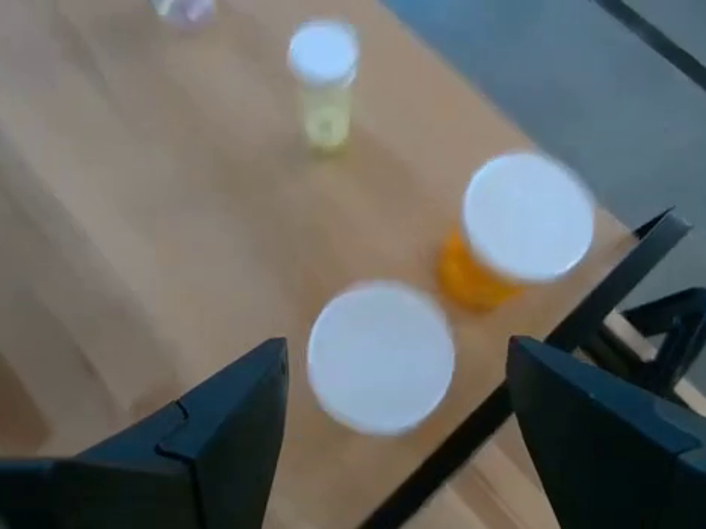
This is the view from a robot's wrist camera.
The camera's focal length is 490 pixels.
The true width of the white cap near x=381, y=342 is 4.4 cm.
